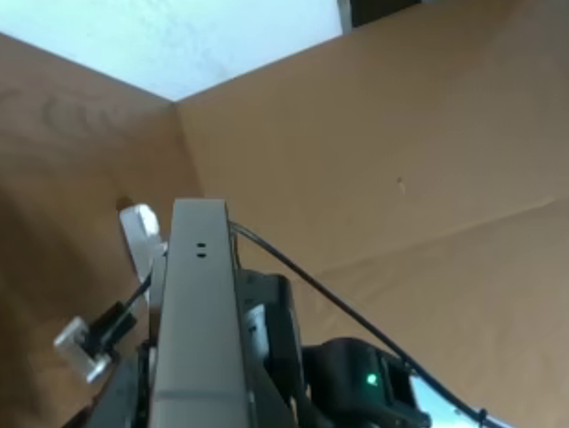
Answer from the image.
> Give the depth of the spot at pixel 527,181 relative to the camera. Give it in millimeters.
approx. 1096 millimeters
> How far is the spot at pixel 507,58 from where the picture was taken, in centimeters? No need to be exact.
approx. 108 centimeters
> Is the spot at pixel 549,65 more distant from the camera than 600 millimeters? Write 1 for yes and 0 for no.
1
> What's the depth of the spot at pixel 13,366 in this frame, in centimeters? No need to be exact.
approx. 46 centimeters
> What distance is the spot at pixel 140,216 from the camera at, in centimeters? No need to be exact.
approx. 76 centimeters
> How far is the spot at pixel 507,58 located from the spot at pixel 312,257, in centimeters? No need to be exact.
approx. 50 centimeters
